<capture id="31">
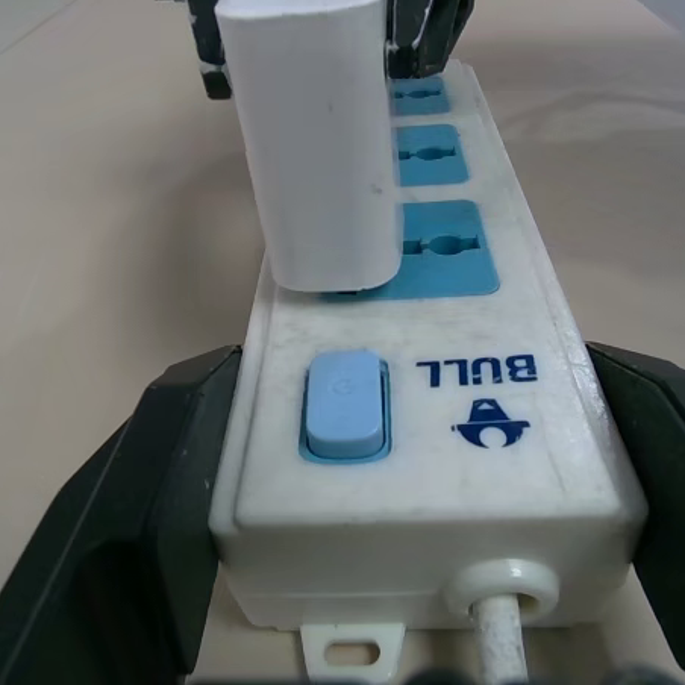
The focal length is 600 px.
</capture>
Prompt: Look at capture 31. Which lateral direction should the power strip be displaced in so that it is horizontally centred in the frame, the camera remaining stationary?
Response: left

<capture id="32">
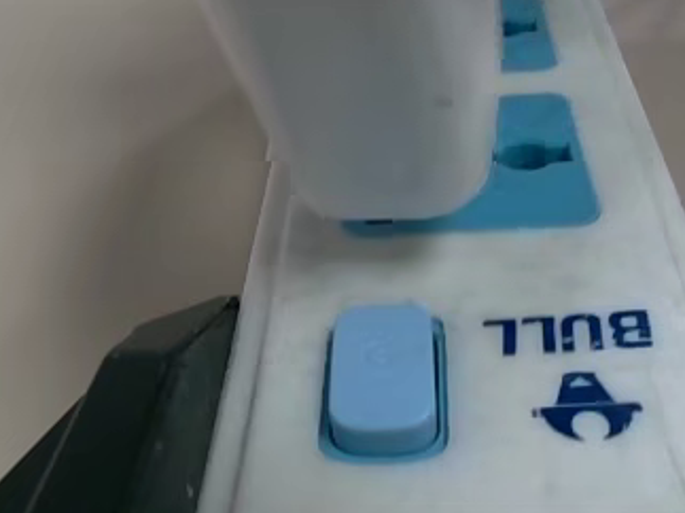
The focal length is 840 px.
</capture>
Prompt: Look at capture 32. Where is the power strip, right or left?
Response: right

